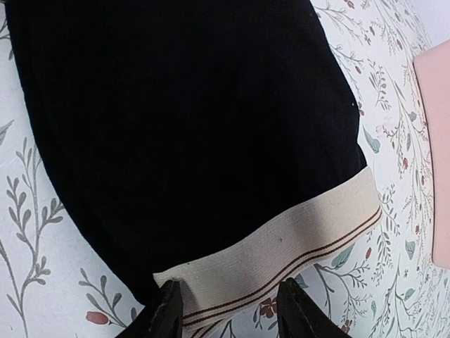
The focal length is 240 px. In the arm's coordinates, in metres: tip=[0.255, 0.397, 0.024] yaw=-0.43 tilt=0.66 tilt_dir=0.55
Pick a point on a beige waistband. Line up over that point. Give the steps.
Beige waistband: pixel (228, 281)
Going straight down, the gripper lands at: (228, 289)
Gap right in the image ~ 0.001 m
Gap up in the image ~ 0.004 m
Image right, in the arm's axes = (cos(yaw), sin(yaw)) = (cos(-0.43), sin(-0.43)) = (0.909, -0.417)
Image up, in the arm's axes = (-sin(yaw), cos(yaw)) = (0.417, 0.909)
Move = gap right * image right + gap up * image up = 0.001 * (0.909, -0.417) + 0.004 * (0.417, 0.909) = (0.003, 0.003) m
Target = tip + move = (0.255, 0.397) + (0.003, 0.003) = (0.258, 0.400) m
Length of the move = sqrt(0.003**2 + 0.003**2) = 0.004 m
Lined up to begin with (within 0.02 m)? 0.004 < 0.02, so yes
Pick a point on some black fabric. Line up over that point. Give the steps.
Black fabric: pixel (188, 119)
Going straight down, the gripper lands at: (228, 289)
Gap right in the image ~ -0.014 m
Gap up in the image ~ 0.074 m
Image right, in the arm's axes = (cos(yaw), sin(yaw)) = (cos(-0.43), sin(-0.43)) = (0.909, -0.417)
Image up, in the arm's axes = (-sin(yaw), cos(yaw)) = (0.417, 0.909)
Move = gap right * image right + gap up * image up = -0.014 * (0.909, -0.417) + 0.074 * (0.417, 0.909) = (0.018, 0.073) m
Target = tip + move = (0.255, 0.397) + (0.018, 0.073) = (0.273, 0.470) m
Length of the move = sqrt(0.018**2 + 0.073**2) = 0.075 m
Lined up to begin with (within 0.02 m)? 0.075 >= 0.02, so no
